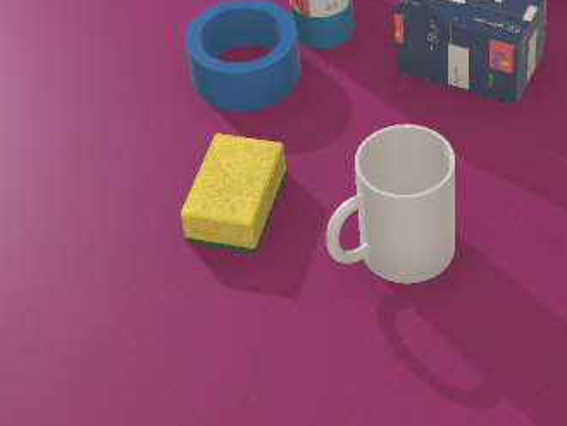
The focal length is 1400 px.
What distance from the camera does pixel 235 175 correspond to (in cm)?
118.6

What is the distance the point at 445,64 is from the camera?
126.8cm

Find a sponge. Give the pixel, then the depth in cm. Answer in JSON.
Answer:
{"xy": [235, 194], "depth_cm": 117.2}

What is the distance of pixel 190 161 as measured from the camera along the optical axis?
1255 millimetres

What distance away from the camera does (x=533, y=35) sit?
1.25 m

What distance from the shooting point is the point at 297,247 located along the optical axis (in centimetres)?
117.8

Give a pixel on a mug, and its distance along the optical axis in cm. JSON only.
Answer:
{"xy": [402, 223], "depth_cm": 108.7}
